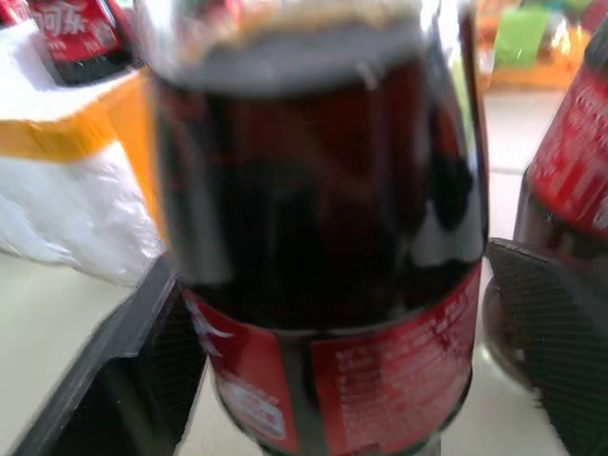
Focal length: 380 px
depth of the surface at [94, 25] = 23 cm
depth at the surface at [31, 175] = 15 cm
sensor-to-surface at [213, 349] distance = 6 cm
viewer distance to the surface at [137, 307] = 6 cm
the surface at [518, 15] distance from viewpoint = 28 cm
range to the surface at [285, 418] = 6 cm
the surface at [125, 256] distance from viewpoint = 18 cm
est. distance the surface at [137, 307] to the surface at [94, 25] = 24 cm
